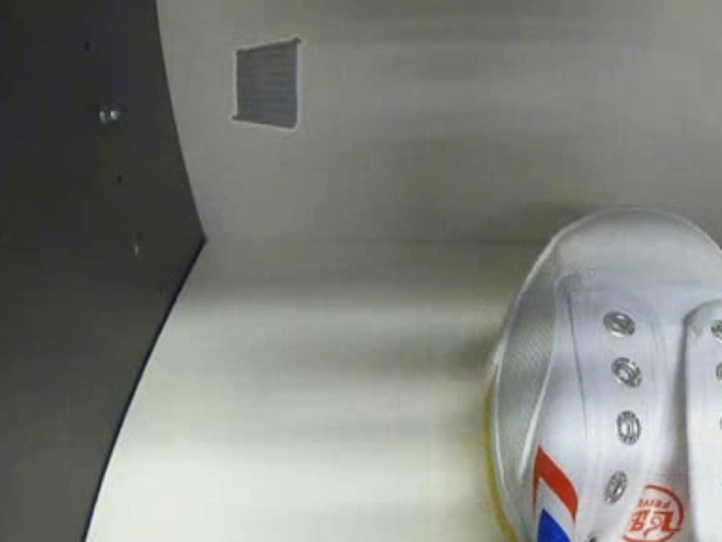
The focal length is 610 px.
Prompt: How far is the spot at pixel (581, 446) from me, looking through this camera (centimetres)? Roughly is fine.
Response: That's 14 cm.

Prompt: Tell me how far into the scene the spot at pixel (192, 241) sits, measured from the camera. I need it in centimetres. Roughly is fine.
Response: About 30 cm from the camera.

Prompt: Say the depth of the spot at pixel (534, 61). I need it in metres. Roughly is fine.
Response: 0.23 m, roughly.

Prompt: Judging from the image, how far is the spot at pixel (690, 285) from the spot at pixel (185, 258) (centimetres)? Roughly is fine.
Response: Around 23 cm.

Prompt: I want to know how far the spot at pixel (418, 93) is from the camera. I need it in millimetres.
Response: That's 248 mm.

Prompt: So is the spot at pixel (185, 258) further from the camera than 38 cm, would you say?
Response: No.

